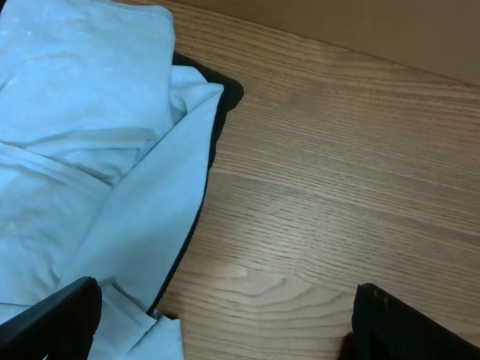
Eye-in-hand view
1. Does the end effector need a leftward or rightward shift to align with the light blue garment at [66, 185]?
My answer: left.
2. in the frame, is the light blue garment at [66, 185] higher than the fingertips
Yes.
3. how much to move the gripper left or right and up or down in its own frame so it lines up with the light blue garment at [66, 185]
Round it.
You'd move 14 centimetres to the left and 6 centimetres down.
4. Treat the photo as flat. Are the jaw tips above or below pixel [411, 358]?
In the photo, the jaw tips are above pixel [411, 358].
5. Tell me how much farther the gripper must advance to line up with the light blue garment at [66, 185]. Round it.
That'd be 18 centimetres.
